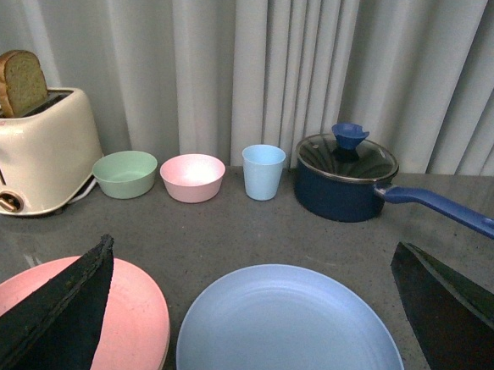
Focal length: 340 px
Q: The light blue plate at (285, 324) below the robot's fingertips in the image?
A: yes
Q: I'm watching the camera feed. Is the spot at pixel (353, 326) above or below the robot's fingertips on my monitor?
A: below
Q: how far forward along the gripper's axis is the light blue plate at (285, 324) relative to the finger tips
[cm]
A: 17.4 cm
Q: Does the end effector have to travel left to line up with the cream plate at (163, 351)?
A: yes
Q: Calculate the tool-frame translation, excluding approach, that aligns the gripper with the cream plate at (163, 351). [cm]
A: 6.7 cm to the left; 24.8 cm down
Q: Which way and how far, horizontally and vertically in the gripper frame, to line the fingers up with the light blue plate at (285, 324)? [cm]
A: 6.4 cm to the right; 27.3 cm down
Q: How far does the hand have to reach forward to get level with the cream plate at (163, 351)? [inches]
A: 4.9 in
